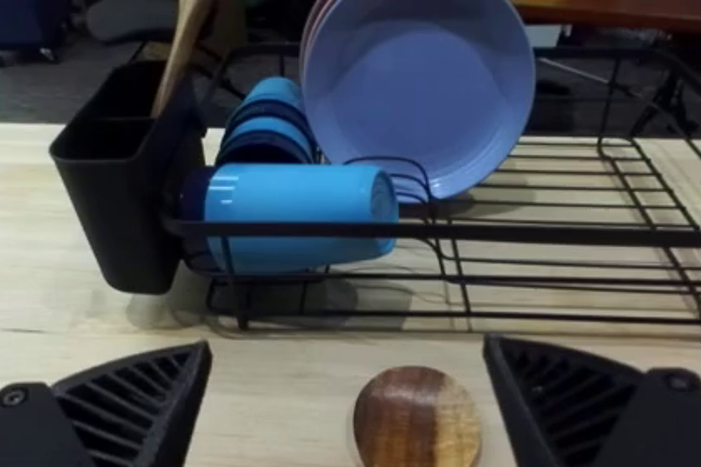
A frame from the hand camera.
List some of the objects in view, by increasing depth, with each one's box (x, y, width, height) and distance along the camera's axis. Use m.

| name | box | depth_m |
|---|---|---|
| black utensil holder | [50, 62, 155, 232] | 0.327 |
| blue cup | [202, 163, 197, 112] | 0.373 |
| wooden spoon | [152, 0, 62, 118] | 0.429 |
| blue cup | [217, 77, 100, 88] | 0.439 |
| blue plate | [302, 0, 234, 198] | 0.487 |

